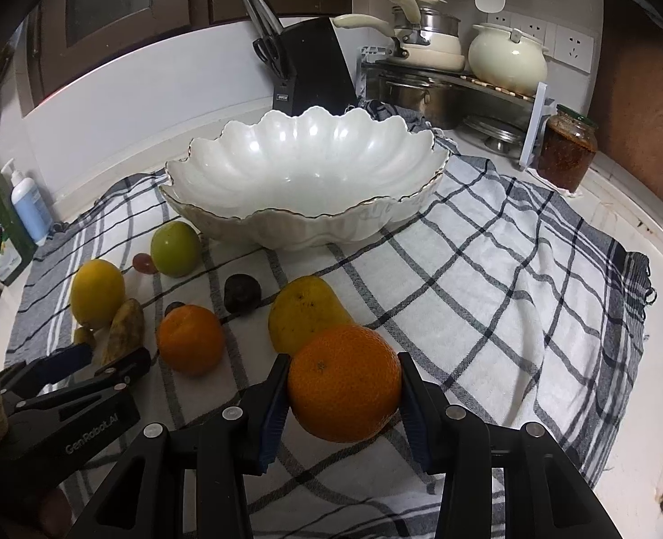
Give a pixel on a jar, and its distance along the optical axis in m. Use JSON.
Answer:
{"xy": [564, 153], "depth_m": 0.304}

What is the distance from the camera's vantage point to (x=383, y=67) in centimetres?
46.8

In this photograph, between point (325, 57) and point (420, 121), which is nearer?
point (325, 57)

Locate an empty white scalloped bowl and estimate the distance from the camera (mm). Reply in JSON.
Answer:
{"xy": [293, 233], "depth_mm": 177}

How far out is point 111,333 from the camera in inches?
6.02

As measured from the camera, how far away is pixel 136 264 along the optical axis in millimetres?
223

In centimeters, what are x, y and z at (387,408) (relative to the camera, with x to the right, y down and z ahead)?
(1.9, 4.8, 8.6)

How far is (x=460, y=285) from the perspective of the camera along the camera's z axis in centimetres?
20.7

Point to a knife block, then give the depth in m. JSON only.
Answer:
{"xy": [316, 62], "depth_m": 0.400}

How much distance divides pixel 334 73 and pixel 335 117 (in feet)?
0.58

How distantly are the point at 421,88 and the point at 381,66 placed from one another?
106 millimetres

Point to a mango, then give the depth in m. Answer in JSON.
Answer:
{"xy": [304, 316], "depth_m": 0.150}

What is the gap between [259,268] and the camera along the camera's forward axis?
226mm

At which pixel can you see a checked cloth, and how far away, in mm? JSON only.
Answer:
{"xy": [496, 292], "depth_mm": 200}

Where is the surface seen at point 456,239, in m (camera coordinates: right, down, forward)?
(0.119, -0.030, 0.247)

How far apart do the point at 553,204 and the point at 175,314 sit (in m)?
0.43

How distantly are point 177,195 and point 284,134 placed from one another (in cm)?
19.5

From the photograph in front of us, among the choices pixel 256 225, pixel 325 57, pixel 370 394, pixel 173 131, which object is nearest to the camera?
pixel 370 394

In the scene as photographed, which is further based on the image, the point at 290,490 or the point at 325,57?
the point at 325,57

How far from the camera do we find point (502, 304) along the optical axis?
0.626 ft

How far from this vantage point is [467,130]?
1.671ft

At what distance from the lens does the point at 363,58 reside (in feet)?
1.59
